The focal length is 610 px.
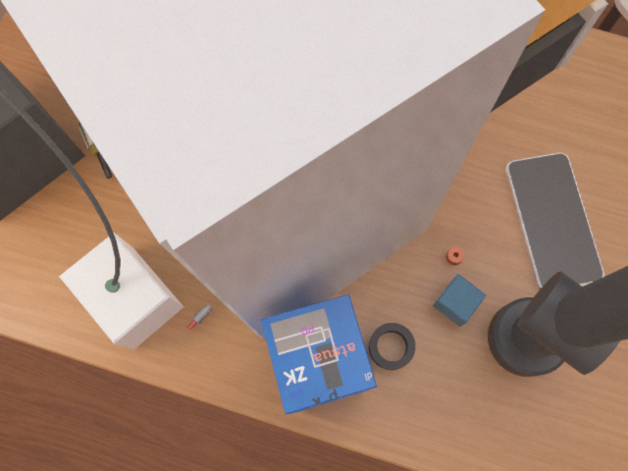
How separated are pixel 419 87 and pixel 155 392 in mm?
1405

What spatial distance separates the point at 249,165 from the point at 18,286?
504mm

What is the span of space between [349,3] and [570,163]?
483 mm

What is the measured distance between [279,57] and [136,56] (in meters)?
0.069

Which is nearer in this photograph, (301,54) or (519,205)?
(301,54)

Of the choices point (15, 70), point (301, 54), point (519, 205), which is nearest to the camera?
point (301, 54)

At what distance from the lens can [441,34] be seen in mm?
300

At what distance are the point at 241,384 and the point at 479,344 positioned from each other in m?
0.257

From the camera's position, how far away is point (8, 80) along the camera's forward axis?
605 millimetres

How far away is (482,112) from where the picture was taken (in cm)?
39.6

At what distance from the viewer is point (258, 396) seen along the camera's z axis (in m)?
0.645

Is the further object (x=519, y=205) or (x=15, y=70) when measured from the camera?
(x=15, y=70)

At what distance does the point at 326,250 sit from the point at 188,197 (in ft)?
0.638

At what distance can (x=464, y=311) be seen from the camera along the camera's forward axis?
24.62 inches

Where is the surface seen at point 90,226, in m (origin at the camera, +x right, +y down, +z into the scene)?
(-0.250, -0.010, 0.701)

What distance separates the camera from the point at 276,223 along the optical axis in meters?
0.330

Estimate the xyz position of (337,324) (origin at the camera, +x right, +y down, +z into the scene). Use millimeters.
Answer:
(18, 68, 472)

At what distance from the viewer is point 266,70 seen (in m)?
0.297

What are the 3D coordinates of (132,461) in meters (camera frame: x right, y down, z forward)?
(-0.435, 0.545, 1.501)

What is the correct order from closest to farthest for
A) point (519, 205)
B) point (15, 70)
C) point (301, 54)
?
point (301, 54)
point (519, 205)
point (15, 70)

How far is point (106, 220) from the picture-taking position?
1.815 ft

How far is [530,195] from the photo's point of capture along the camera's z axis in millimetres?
687
